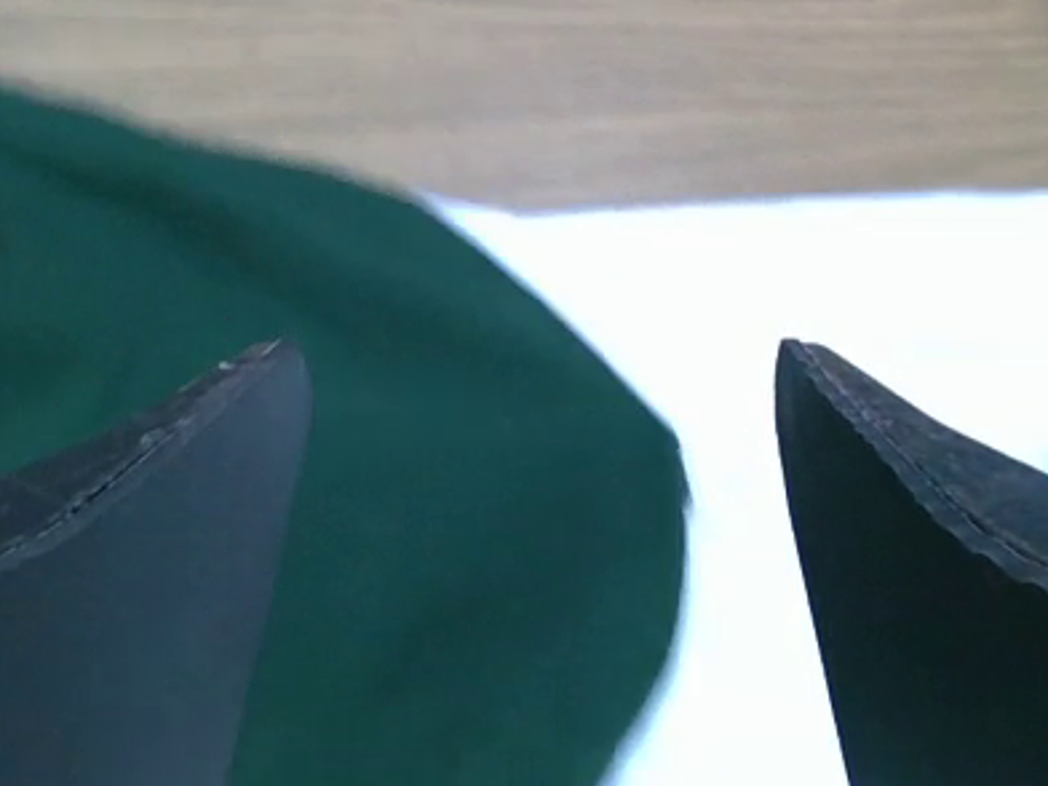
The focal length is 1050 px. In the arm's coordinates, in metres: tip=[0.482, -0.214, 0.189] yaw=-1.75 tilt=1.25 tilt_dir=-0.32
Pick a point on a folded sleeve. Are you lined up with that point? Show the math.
Folded sleeve: pixel (252, 316)
Going straight down, the gripper lands at: (356, 481)
Gap right in the image ~ -0.030 m
Gap up in the image ~ 0.043 m
Image right, in the arm's axes = (cos(yaw), sin(yaw)) = (cos(-1.75), sin(-1.75)) = (-0.178, -0.984)
Image up, in the arm's axes = (-sin(yaw), cos(yaw)) = (0.984, -0.178)
Move = gap right * image right + gap up * image up = -0.030 * (-0.178, -0.984) + 0.043 * (0.984, -0.178) = (0.048, 0.022) m
Goal = tip + move = (0.482, -0.214) + (0.048, 0.022) = (0.530, -0.192) m
Length of the move = sqrt(0.048**2 + 0.022**2) = 0.053 m
Lined up (within 0.02 m)? 0.053 >= 0.02, so no
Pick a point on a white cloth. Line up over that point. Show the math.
White cloth: pixel (1001, 316)
Going straight down, the gripper lands at: (356, 481)
Gap right in the image ~ 0.244 m
Gap up in the image ~ 0.072 m
Image right, in the arm's axes = (cos(yaw), sin(yaw)) = (cos(-1.75), sin(-1.75)) = (-0.178, -0.984)
Image up, in the arm's axes = (-sin(yaw), cos(yaw)) = (0.984, -0.178)
Move = gap right * image right + gap up * image up = 0.244 * (-0.178, -0.984) + 0.072 * (0.984, -0.178) = (0.027, -0.253) m
Goal = tip + move = (0.482, -0.214) + (0.027, -0.253) = (0.509, -0.467) m
Length of the move = sqrt(0.027**2 + (-0.253)**2) = 0.254 m
Already lined up (within 0.02 m)? 0.254 >= 0.02, so no
